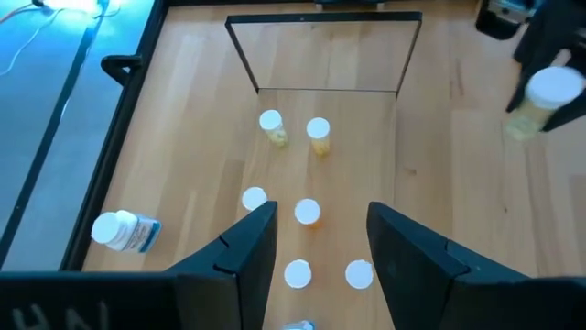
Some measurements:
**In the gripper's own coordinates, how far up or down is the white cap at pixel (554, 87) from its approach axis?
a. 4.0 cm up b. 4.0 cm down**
a

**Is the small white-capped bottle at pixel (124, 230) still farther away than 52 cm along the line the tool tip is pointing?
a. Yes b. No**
b

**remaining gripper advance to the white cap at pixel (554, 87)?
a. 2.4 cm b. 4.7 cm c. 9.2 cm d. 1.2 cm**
c

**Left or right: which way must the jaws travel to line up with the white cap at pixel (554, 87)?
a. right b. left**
a

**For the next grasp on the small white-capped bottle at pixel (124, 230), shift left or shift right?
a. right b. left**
b

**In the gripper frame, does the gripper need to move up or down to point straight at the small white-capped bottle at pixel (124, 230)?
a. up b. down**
b

